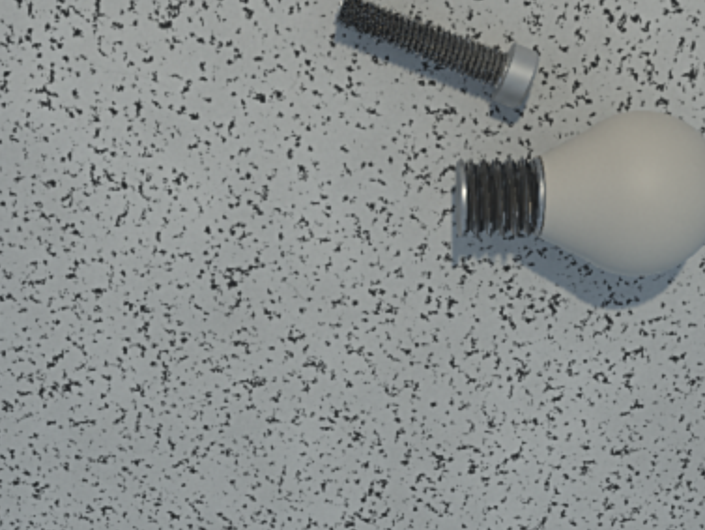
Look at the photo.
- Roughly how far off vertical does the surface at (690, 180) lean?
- 60°
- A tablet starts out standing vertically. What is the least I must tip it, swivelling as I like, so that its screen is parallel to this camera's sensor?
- 72°
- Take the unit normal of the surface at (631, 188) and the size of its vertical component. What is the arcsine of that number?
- 64°
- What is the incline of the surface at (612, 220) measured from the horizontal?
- 31°
